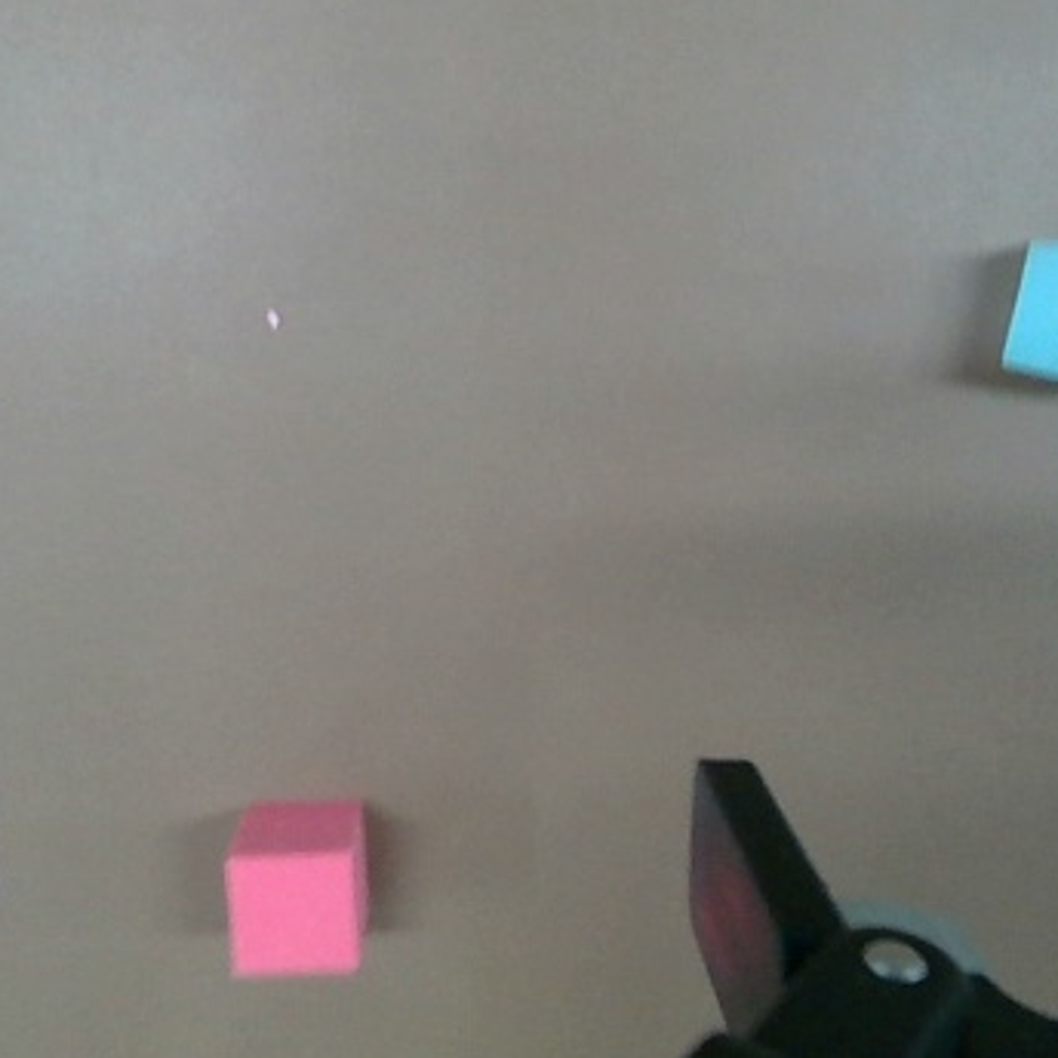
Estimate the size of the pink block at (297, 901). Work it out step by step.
Physical size ≈ 8.0 cm
Edge pixels: (293, 802), (300, 974)
Apparent size = √((300 − 293)² + (974 − 802)²) = 172 px
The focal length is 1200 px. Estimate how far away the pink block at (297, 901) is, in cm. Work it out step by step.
Distance from the camera = focal length × physical size / apparent size = 1200 × 8.0 / 172 = 55.8 cm
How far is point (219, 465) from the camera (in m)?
0.607
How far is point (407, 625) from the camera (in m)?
0.614
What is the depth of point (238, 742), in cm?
62.1
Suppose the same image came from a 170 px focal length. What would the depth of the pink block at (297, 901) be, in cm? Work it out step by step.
Distance from the camera = focal length × physical size / apparent size = 170 × 8.0 / 172 = 7.9 cm
